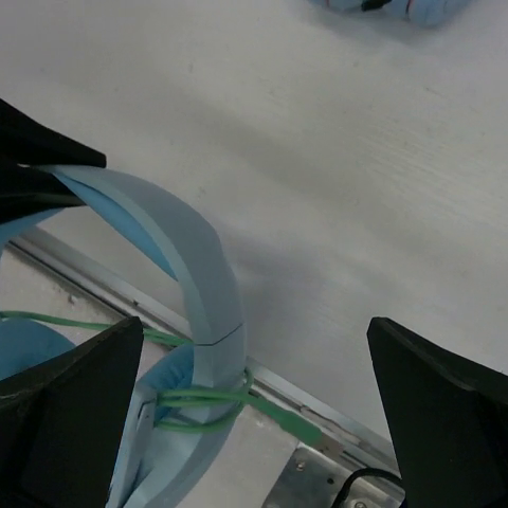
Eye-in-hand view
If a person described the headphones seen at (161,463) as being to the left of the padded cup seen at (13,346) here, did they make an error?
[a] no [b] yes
b
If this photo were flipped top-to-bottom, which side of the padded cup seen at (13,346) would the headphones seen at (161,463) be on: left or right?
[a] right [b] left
a
